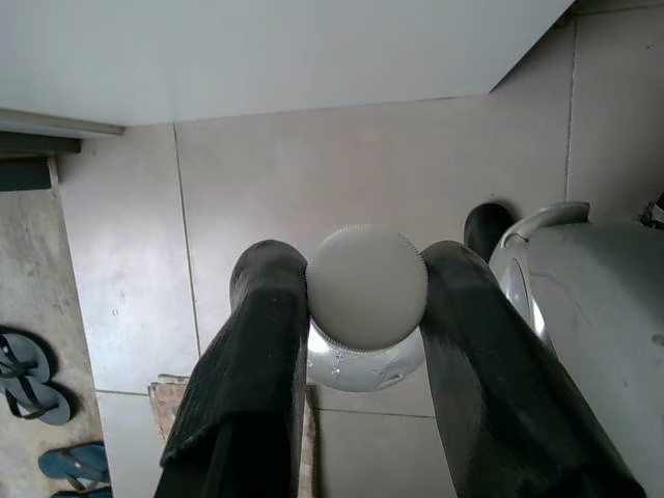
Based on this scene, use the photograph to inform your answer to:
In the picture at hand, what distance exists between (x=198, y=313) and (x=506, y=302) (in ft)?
2.436

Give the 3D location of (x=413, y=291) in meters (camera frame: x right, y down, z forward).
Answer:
(0.016, 0.009, 0.087)

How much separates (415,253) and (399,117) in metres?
0.551

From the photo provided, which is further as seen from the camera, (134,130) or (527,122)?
(134,130)

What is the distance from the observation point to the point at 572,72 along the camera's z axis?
54.7 cm

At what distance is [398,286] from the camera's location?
0.284ft

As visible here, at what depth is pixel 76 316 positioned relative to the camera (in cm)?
86.9

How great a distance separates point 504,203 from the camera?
59.5 cm

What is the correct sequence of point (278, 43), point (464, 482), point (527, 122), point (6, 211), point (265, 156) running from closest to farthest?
point (464, 482)
point (278, 43)
point (527, 122)
point (265, 156)
point (6, 211)

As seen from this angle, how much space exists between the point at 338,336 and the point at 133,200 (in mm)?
747

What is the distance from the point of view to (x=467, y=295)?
76 millimetres

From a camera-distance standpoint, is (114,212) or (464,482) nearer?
(464,482)

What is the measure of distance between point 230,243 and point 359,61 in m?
0.410

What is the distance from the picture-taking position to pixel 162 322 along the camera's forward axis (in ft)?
2.547

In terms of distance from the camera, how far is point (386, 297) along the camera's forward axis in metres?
0.086

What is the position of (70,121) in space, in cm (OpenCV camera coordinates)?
(-38.6, -18.0, 60.2)

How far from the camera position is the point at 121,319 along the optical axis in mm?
792

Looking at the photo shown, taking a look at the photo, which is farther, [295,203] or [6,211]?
[6,211]

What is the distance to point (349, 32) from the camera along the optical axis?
0.311 m

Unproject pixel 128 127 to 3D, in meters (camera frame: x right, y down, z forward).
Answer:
(-0.352, -0.201, 0.704)

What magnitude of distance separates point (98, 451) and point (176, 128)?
75.1 centimetres

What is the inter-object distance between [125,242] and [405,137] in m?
0.527

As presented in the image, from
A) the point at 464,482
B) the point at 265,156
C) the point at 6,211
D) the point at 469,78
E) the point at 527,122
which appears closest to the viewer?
the point at 464,482
